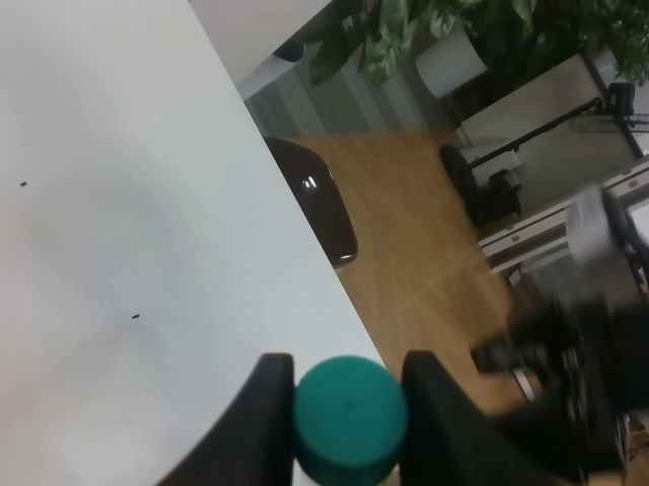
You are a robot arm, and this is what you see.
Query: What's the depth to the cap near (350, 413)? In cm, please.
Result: That's 11 cm.
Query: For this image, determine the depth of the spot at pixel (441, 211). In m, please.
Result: 3.10 m from the camera.
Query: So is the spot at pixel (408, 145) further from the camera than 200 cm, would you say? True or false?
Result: true
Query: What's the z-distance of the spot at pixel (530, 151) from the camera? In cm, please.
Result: Somewhere near 391 cm.
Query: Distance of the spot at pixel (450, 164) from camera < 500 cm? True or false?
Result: true
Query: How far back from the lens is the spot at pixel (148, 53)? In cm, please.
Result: Around 52 cm.
